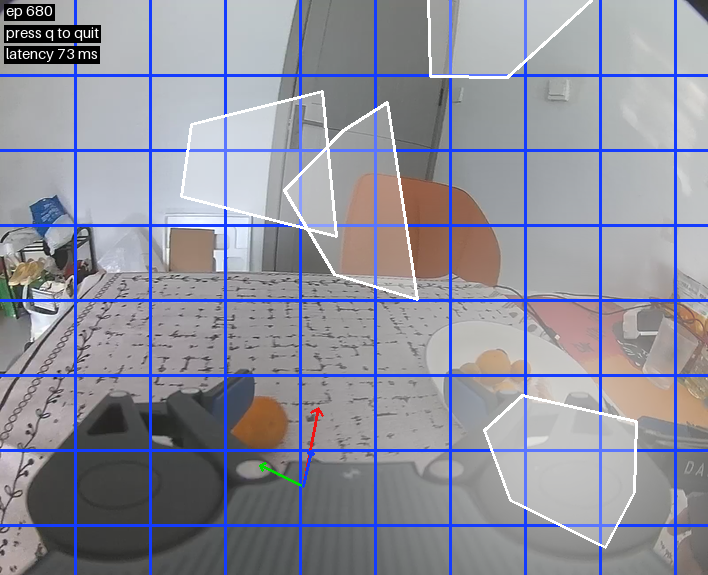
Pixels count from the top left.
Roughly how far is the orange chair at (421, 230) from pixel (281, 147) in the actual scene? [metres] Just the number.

1.005

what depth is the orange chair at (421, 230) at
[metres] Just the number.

0.858

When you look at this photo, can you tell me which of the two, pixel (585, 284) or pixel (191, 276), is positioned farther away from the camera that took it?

pixel (585, 284)

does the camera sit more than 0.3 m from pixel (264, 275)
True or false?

True

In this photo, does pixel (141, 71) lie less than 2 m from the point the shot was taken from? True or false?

True

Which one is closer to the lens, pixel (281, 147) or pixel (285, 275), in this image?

pixel (285, 275)

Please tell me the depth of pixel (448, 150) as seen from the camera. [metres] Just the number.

1.589

